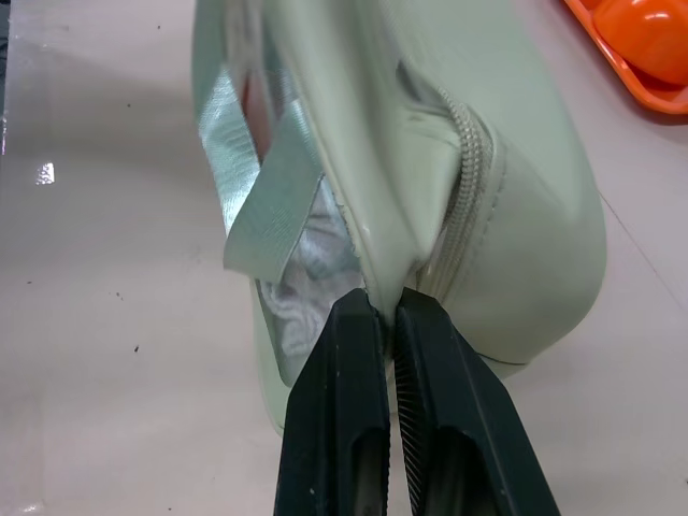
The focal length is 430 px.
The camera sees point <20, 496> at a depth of 178 mm.
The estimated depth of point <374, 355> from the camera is 69 mm.
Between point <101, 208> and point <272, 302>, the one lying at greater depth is point <101, 208>.
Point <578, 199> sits 102 mm from the camera.
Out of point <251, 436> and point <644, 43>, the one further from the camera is point <644, 43>.
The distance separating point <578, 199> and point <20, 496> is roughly 237 mm.
